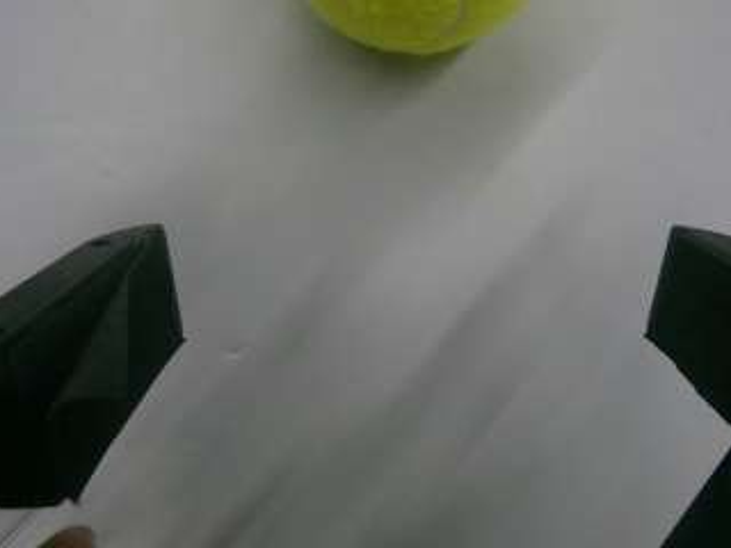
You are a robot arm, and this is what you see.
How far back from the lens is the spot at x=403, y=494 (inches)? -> 4.8 inches
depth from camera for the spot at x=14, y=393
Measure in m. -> 0.055 meters
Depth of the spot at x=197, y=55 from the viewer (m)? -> 0.134 meters
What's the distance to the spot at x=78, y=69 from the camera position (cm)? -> 13.3 centimeters
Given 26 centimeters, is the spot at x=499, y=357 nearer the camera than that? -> yes
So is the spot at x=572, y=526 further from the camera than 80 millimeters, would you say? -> yes
